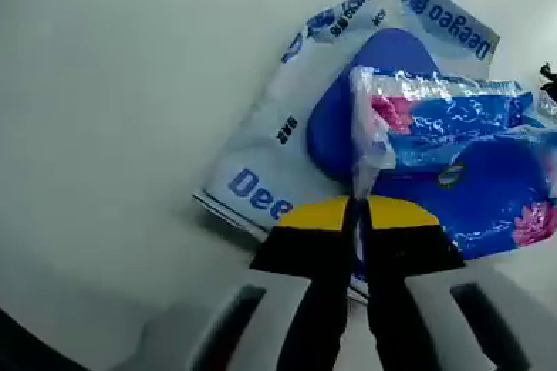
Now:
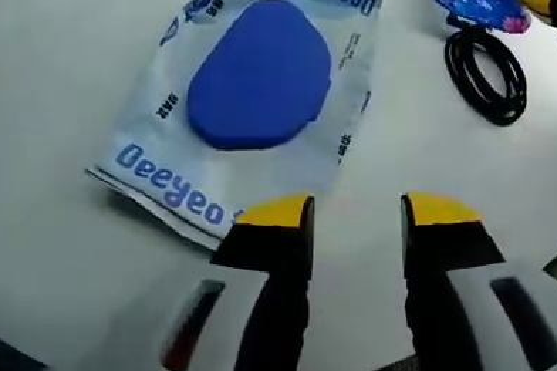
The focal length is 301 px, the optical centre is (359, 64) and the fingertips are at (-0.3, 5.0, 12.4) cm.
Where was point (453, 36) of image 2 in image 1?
[545, 87]
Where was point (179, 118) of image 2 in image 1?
[299, 146]
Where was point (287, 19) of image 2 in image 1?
[411, 52]
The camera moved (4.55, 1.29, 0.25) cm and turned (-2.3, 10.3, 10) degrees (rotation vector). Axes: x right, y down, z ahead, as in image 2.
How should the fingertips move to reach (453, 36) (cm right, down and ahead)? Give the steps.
Same point in image 1: (545, 87)
Lens distortion: too large to triangulate
Depth ~ 29.5 cm
Right of the camera ~ 9.6 cm
Down from the camera ~ -2.9 cm
From the fingertips = (right, down, depth) - fingertips = (9.6, -2.9, 29.5) - (-0.3, 5.0, 12.4) = (9.9, -7.9, 17.1) cm
Is that point where the fingertips would close? no
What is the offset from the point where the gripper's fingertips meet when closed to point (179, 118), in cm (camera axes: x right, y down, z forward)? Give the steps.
Same point in image 1: (299, 146)
Lens distortion: too large to triangulate
Depth ~ 13.5 cm
Right of the camera ~ -9.4 cm
Down from the camera ~ 2.8 cm
From the fingertips = (right, down, depth) - fingertips = (-9.4, 2.8, 13.5) - (-0.3, 5.0, 12.4) = (-9.1, -2.2, 1.1) cm
Is that point where the fingertips would close? no
